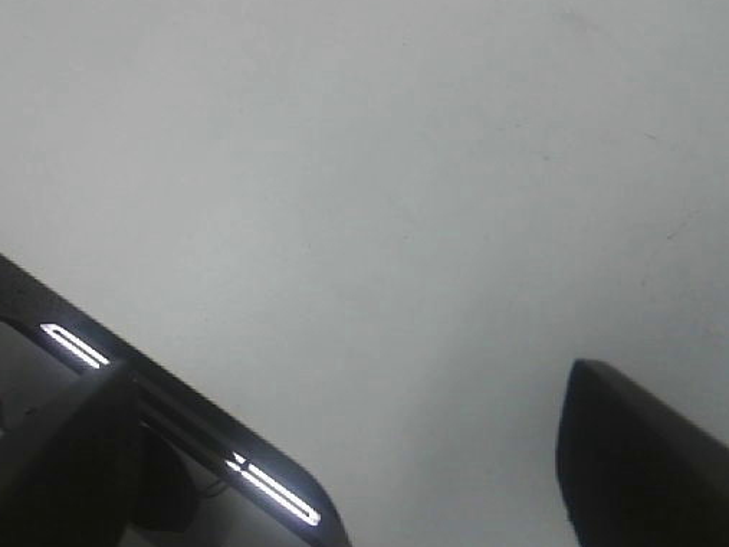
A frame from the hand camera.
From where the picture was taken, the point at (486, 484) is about 308 mm away.
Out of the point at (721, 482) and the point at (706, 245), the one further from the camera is the point at (706, 245).
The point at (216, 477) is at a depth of 321 mm.
